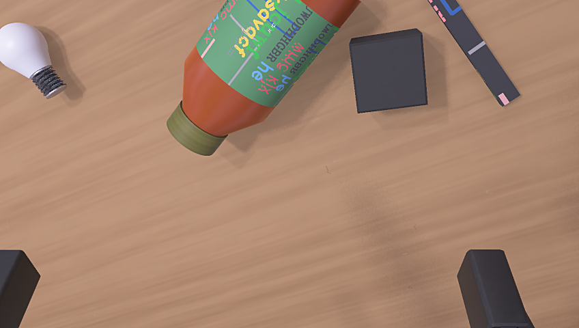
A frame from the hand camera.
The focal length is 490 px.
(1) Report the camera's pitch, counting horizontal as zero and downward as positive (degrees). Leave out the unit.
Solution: 69
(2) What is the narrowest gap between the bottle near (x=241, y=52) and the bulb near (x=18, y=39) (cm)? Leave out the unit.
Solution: 6.8
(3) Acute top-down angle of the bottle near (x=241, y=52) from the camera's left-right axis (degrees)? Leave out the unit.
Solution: 51
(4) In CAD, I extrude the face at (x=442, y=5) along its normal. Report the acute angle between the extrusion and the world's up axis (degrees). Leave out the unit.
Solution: 0
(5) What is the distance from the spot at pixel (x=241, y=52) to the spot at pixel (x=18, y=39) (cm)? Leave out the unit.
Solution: 13.1
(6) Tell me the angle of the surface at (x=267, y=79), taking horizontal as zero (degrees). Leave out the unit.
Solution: 35
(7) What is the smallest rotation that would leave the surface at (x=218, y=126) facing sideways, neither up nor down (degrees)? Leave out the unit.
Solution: 48
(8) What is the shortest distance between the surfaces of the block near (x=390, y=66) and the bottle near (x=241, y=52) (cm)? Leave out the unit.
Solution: 0.8
